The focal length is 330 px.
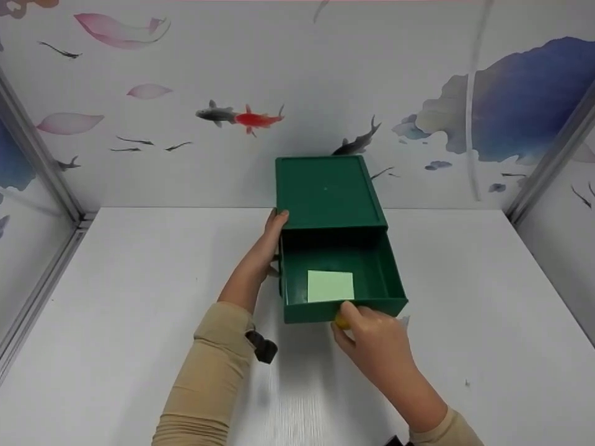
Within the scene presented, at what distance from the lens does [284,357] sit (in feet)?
2.02

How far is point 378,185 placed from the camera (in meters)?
0.86

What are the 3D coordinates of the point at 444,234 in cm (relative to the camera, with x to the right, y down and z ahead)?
(37.2, 3.0, 83.6)

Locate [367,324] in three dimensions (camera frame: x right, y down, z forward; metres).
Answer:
(0.090, 0.130, 0.425)

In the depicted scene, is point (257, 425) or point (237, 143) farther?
point (237, 143)

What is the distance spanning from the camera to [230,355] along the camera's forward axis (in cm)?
43.4

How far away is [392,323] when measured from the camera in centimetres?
43.7

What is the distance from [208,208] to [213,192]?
7.0 cm

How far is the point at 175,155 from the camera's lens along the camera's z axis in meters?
0.78

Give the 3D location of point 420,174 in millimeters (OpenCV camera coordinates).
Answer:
(313, -125, 841)

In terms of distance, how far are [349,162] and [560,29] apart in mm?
455

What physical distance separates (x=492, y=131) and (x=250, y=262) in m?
0.64

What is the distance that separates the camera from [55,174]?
0.78 m

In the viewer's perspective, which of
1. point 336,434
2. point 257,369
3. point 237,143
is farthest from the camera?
point 237,143

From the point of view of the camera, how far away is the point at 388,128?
756 millimetres

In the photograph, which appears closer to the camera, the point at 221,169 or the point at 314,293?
the point at 314,293

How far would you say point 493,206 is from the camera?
91.8 centimetres

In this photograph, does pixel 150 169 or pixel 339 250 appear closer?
pixel 339 250

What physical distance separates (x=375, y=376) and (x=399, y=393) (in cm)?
3.2

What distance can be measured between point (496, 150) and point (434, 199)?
0.18m

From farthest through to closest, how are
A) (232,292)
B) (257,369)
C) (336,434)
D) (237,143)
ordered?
(237,143) → (257,369) → (336,434) → (232,292)

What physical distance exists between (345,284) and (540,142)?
0.62 meters

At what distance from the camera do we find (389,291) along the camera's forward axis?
1.828ft
